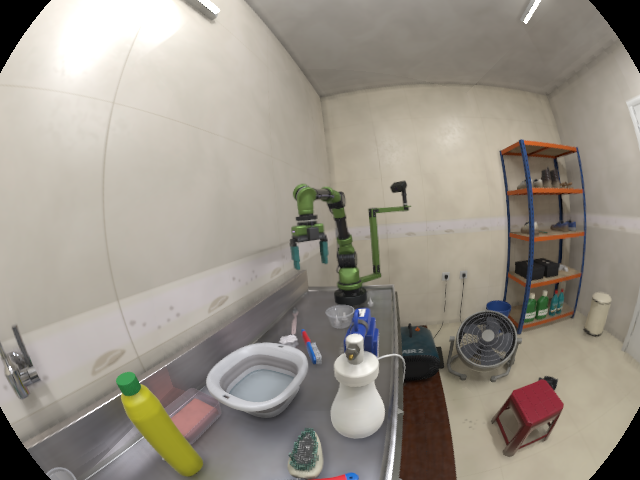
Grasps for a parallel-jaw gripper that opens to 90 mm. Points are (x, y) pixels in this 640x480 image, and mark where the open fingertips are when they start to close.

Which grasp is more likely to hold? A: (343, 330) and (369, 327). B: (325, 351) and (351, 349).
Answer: A

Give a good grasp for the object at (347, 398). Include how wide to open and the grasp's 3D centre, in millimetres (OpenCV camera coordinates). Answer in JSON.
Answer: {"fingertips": [[352, 316], [367, 339]], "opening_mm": 87, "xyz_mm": [66, 147, 344]}

